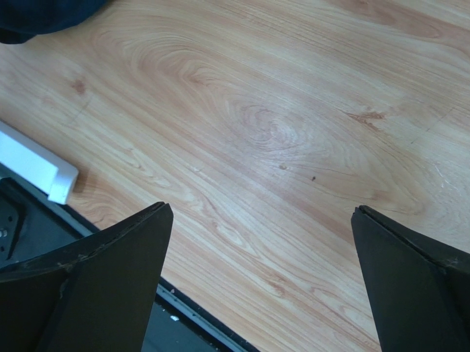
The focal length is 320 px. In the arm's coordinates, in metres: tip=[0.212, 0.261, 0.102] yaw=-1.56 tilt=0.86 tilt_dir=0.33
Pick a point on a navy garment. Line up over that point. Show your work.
Navy garment: at (18, 18)
Spot straight below the gripper: (303, 189)
Error right in the image ≈ -0.258 m
Error up in the image ≈ 0.151 m
Image right, in the arm's axes = (cos(yaw), sin(yaw)) = (cos(-1.56), sin(-1.56)) = (0.011, -1.000)
Image up, in the arm's axes = (-sin(yaw), cos(yaw)) = (1.000, 0.011)
Move = error right * image right + error up * image up = -0.258 * (0.011, -1.000) + 0.151 * (1.000, 0.011) = (0.148, 0.260) m
Target = tip + move = (0.212, 0.261) + (0.148, 0.260) = (0.360, 0.521) m
Length of the move = sqrt(0.148^2 + 0.260^2) = 0.299 m
Already lined up (within 0.02 m)? 0.299 >= 0.02, so no
